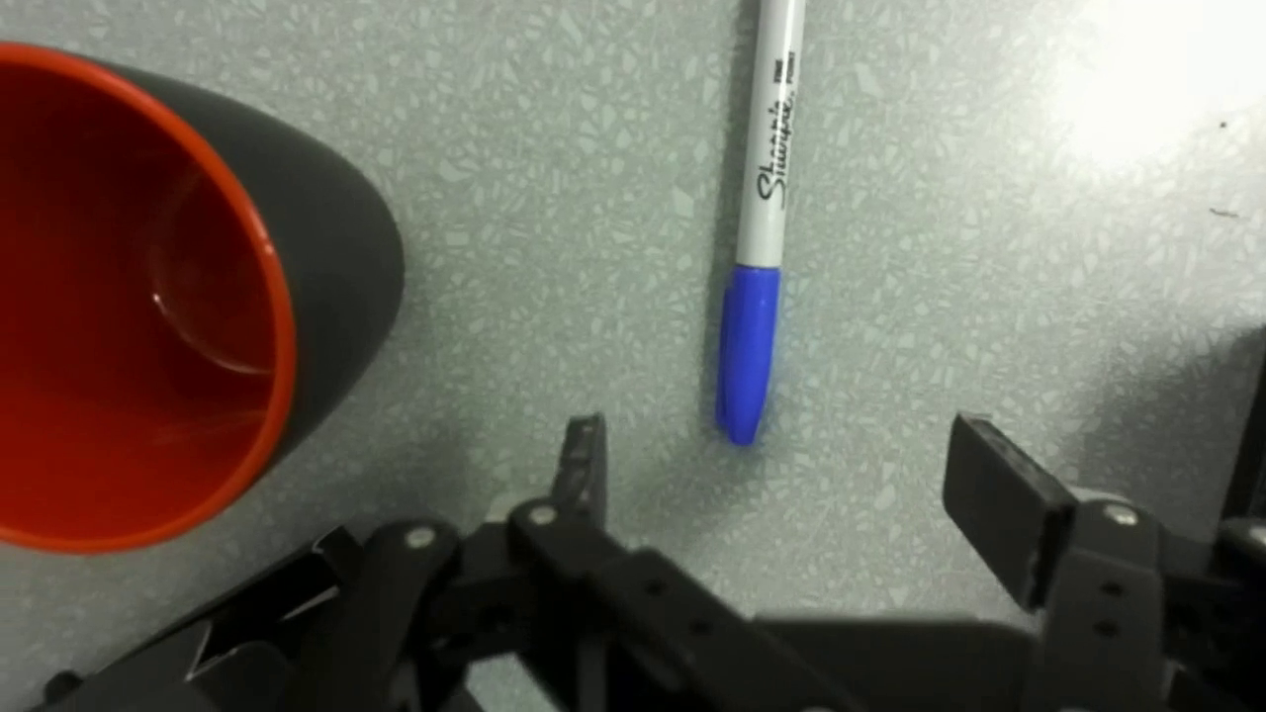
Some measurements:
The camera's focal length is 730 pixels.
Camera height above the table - 8.0 inches
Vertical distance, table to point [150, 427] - 1.7 inches
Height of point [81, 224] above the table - 1.3 inches
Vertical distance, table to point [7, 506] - 3.2 inches
